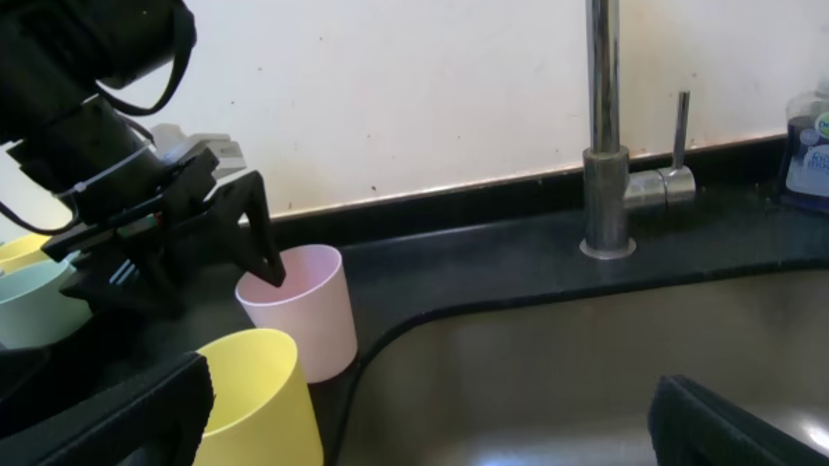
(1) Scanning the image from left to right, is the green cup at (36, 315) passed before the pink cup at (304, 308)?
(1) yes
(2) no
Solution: (1)
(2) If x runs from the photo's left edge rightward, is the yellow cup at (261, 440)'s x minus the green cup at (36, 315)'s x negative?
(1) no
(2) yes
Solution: (1)
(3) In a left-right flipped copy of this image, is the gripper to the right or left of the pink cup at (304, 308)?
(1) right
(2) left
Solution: (2)
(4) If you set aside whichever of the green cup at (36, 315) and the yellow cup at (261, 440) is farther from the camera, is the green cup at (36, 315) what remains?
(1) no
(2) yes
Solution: (1)
